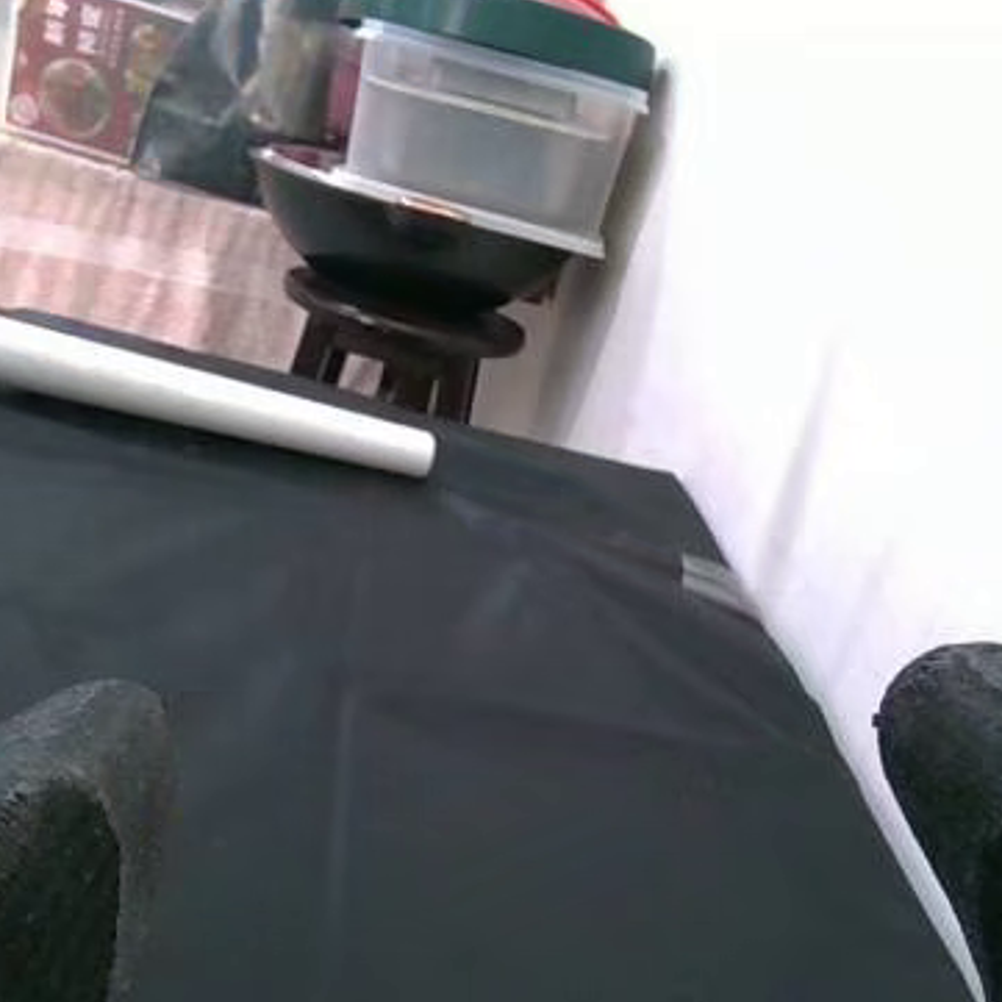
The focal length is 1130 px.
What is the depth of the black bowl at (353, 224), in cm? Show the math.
Actual size ≈ 30.2 cm
Edge pixels: (260, 185), (523, 295)
Apparent size = sqrt((523 - 260)^2 + (295 - 185)^2) = 285 px
Depth = focal length * actual size / apparent size = 1130 * 30.2 / 285 = 119.7 cm
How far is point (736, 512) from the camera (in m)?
0.680
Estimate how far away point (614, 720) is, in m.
0.435
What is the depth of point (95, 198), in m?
1.388
